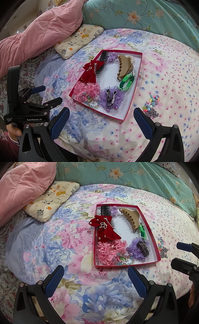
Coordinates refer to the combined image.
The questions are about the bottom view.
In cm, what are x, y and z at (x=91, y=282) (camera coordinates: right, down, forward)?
(-1.3, 10.9, 19.6)

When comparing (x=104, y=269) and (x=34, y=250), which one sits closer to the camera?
(x=104, y=269)

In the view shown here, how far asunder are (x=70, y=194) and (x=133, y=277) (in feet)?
2.01

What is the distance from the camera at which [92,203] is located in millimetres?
390

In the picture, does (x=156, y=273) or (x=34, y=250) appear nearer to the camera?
(x=156, y=273)

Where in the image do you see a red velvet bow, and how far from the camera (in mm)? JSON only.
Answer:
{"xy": [106, 232], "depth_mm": 209}

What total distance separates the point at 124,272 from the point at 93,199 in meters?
0.42

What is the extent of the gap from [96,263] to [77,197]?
0.47 metres

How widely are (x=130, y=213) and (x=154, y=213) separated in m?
0.23

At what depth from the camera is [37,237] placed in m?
0.29

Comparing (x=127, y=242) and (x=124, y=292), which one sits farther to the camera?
(x=127, y=242)

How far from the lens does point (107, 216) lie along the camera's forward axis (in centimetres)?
27.9

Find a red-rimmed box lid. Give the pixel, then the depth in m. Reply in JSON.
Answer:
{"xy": [125, 265], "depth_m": 0.186}

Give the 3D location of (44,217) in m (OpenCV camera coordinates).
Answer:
(-0.274, -0.143, 0.326)

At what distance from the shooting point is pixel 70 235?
279 millimetres

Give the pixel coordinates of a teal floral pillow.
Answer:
(137, 175)

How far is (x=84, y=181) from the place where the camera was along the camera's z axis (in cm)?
46.9

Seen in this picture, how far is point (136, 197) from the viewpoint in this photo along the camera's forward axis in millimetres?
405

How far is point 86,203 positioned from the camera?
0.39 m

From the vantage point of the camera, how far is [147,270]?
19.0 centimetres

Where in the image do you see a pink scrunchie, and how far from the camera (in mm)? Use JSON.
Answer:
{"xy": [109, 250], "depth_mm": 208}
